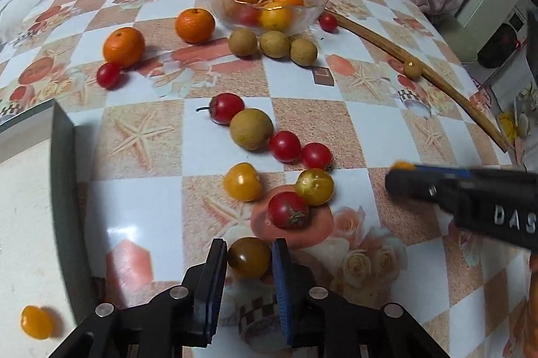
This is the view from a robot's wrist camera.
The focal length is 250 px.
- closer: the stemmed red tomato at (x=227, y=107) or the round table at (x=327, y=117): The stemmed red tomato
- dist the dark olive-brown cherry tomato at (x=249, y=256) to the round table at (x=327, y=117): 12.5 centimeters
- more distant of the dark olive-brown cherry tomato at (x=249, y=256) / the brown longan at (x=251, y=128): The brown longan
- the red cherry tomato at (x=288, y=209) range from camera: 13.2 centimeters
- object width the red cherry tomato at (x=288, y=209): 2.4 centimeters
